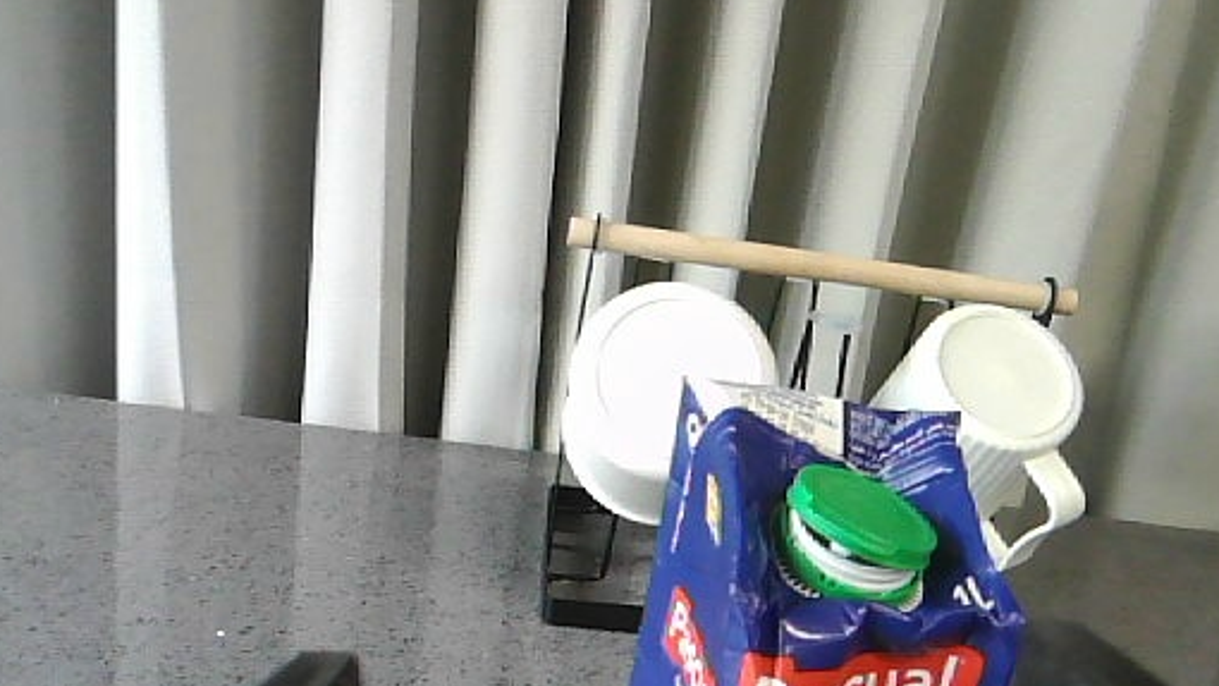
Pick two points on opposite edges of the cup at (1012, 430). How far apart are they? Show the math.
Physical size ≈ 9.9 cm
Edge pixels: (931, 326), (1078, 515)
Apparent size = sqrt((1078 - 931)^2 + (515 - 326)^2) = 239 px
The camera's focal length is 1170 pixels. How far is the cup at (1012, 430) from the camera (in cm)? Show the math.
Depth = focal length * physical size / apparent size = 1170 * 9.9 / 239 = 48.5 cm
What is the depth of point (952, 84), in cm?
68.8
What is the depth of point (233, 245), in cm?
68.2
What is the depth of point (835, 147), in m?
0.68
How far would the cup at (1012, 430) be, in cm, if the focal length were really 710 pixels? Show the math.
Depth = focal length * physical size / apparent size = 710 * 9.9 / 239 = 29.4 cm
